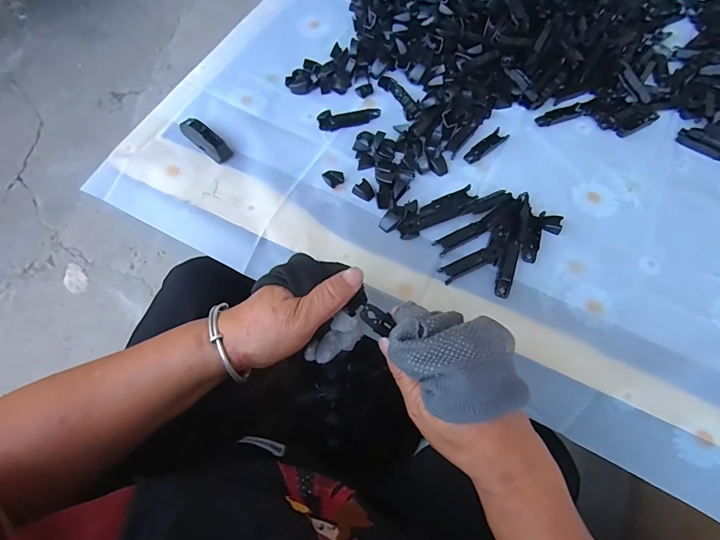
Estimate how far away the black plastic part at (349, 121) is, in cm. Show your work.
Opposite edges: (316, 117), (380, 115)
True span ≈ 7.8 cm
Span in the image = √((380 - 316)² + (117 - 115)²) = 64 px
Focal length ≈ 390 px
Depth = focal length · true span / span in the image = 390 · 7.8 / 64 = 47.5 cm
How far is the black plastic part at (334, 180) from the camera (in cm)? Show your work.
Opposite edges: (322, 177), (344, 177)
True span ≈ 2.5 cm
Span in the image = 344 - 322 = 22 px
Depth = focal length · true span / span in the image = 390 · 2.5 / 22 = 44.3 cm
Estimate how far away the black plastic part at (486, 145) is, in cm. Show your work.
Opposite edges: (468, 163), (507, 134)
True span ≈ 5.8 cm
Span in the image = √((507 - 468)² + (163 - 134)²) = 49 px
Depth = focal length · true span / span in the image = 390 · 5.8 / 49 = 46.2 cm
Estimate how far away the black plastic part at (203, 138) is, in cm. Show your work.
Opposite edges: (183, 120), (228, 159)
True span ≈ 6.9 cm
Span in the image = √((228 - 183)² + (159 - 120)²) = 60 px
Depth = focal length · true span / span in the image = 390 · 6.9 / 60 = 44.9 cm
